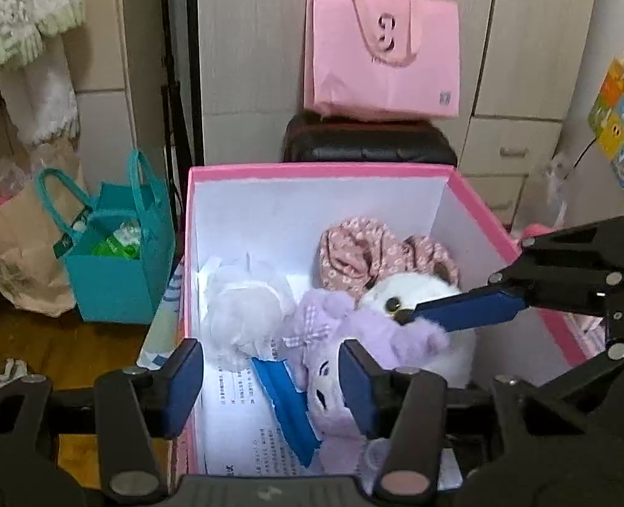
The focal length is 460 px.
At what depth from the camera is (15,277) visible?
2.843ft

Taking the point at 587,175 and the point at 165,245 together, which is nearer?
the point at 165,245

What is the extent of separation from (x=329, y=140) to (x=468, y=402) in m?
0.844

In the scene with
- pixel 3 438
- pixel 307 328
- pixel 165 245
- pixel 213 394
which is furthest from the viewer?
pixel 165 245

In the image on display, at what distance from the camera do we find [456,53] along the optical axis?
88.1 cm

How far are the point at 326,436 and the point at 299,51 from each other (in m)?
0.882

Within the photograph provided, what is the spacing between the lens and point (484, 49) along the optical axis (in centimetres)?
101.1

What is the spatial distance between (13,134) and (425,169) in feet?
3.564

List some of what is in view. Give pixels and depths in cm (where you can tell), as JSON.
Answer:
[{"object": "teal bag", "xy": [119, 263], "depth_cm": 83.3}, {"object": "pink bag", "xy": [379, 52], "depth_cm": 86.2}, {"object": "pink box", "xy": [323, 170], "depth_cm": 33.3}, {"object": "white plush", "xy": [410, 293]}, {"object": "black suitcase", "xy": [370, 142], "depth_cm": 91.0}, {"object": "printed sheet", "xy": [249, 430], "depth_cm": 28.1}]

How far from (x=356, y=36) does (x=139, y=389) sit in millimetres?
886

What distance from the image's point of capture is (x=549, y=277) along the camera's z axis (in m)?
0.182

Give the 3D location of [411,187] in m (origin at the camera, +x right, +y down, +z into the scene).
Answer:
(0.079, -0.051, 0.355)

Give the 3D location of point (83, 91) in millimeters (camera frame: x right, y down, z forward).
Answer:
(-565, -407, 1005)

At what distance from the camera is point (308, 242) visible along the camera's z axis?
37.2 centimetres

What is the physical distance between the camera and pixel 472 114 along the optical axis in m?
1.134

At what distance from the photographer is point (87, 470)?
0.829 meters

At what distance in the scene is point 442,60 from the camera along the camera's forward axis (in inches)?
34.71

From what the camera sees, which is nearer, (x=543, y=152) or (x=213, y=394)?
(x=213, y=394)
